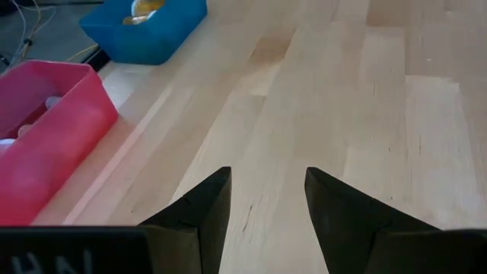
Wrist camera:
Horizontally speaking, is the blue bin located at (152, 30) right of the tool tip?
No
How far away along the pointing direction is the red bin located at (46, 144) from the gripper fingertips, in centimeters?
It's 12.1 cm.
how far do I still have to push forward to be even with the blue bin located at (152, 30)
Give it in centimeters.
It's 26.7 cm.
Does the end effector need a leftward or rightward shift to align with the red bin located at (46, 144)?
Left, I think.
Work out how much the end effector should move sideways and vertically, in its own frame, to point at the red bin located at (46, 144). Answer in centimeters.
It's 20.2 cm to the left and 2.9 cm down in the gripper's frame.
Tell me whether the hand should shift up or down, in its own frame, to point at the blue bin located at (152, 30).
Move the gripper up.
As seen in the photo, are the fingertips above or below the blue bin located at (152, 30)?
In the photo, the fingertips are below the blue bin located at (152, 30).
